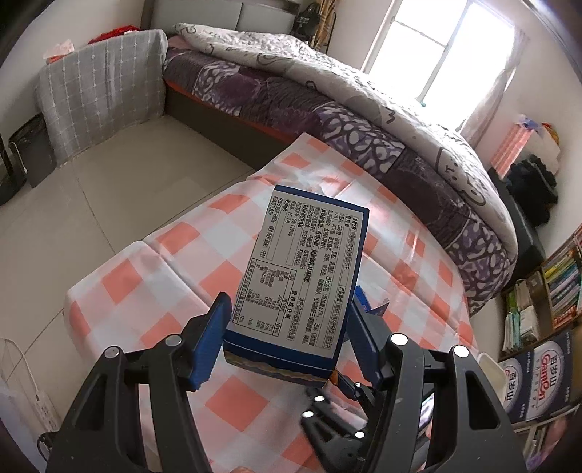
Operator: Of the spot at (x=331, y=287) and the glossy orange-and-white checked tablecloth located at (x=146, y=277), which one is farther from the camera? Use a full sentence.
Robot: Comparing how far the glossy orange-and-white checked tablecloth located at (x=146, y=277) and the spot at (x=331, y=287) are from the camera, the farther is the glossy orange-and-white checked tablecloth located at (x=146, y=277).
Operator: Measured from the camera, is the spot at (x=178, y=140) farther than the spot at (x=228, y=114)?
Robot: Yes
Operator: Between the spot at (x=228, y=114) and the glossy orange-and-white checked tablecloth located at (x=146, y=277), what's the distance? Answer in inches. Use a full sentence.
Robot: The vector from the spot at (x=228, y=114) to the glossy orange-and-white checked tablecloth located at (x=146, y=277) has a length of 27.3 inches.
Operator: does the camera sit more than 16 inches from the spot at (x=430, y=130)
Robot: Yes
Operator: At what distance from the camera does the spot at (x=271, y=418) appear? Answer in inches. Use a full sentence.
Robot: The z-distance from the camera to the spot at (x=271, y=418) is 8.0 inches.
